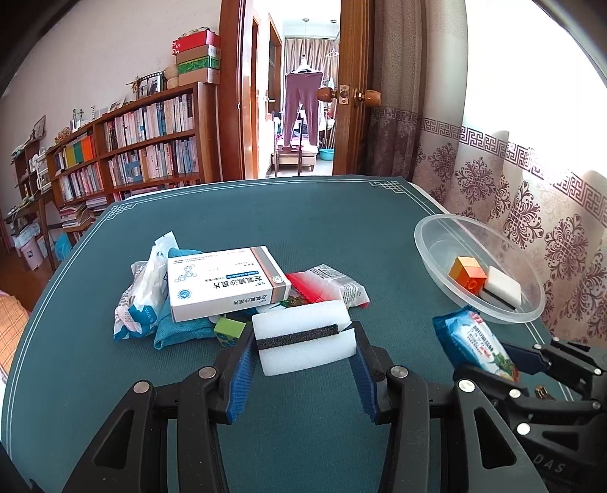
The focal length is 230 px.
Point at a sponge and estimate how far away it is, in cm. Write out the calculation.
Location: (306, 336)
Edges: (298, 306), (311, 367)
Span in the image = sqrt((311 - 298)^2 + (367 - 306)^2) = 62 px
Real span ≈ 2.8 cm
Distance from the camera = focal length * real span / span in the image = 230 * 2.8 / 62 = 10.4 cm
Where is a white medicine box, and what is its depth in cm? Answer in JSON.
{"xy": [216, 283], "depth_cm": 17.9}
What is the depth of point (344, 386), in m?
0.168
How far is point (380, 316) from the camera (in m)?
0.223
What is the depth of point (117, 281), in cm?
24.5
